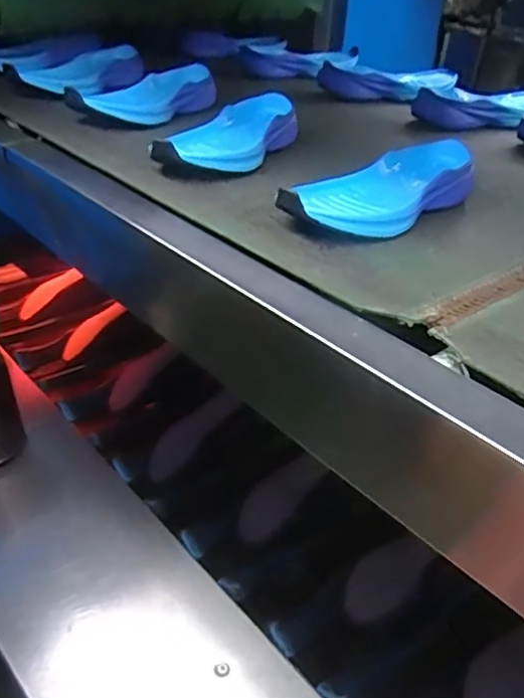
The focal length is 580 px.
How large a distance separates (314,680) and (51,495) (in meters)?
0.454

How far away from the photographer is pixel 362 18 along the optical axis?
1373 mm

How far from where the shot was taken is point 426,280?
457 mm

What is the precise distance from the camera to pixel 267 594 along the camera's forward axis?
735mm

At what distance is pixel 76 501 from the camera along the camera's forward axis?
81.7cm

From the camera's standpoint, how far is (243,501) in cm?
82.9

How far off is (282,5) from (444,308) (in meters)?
0.946

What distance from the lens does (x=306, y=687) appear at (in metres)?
0.578

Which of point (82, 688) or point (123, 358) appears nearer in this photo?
point (82, 688)

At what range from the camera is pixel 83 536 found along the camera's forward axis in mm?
751

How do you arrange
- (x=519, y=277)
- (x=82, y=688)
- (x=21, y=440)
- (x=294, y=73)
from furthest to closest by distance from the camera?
(x=294, y=73)
(x=21, y=440)
(x=82, y=688)
(x=519, y=277)

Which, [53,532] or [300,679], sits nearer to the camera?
[300,679]

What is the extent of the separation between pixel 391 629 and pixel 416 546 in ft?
0.357

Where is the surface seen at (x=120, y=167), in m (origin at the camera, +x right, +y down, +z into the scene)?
(-0.150, -0.186, 0.651)

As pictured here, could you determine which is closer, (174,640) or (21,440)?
(174,640)

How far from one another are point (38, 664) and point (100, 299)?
85.2 centimetres

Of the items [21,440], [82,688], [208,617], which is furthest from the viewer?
[21,440]

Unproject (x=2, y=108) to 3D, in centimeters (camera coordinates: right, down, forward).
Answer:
(-36.0, -32.6, 87.0)

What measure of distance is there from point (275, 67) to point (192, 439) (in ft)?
2.147

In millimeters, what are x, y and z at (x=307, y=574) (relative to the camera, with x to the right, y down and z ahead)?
(60, 305, 741)

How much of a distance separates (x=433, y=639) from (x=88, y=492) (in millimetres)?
519

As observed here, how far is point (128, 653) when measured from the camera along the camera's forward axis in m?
0.606

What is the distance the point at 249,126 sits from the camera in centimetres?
72.4
